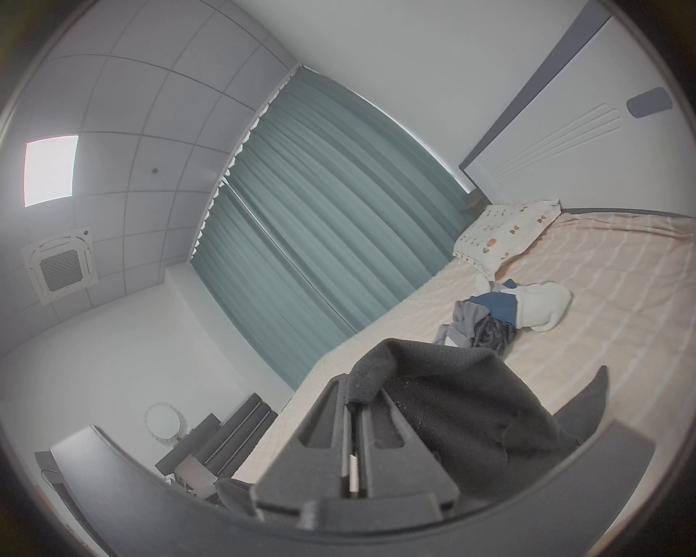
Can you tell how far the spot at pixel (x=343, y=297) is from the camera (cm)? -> about 197.0 cm
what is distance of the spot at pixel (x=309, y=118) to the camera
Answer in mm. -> about 1538 mm
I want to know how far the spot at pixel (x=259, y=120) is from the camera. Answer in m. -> about 1.690 m
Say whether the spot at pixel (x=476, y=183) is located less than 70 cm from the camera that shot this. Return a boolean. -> false
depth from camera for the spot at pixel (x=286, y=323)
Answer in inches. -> about 91.5 in
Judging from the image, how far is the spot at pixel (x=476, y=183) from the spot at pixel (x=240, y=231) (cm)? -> about 249.3 cm
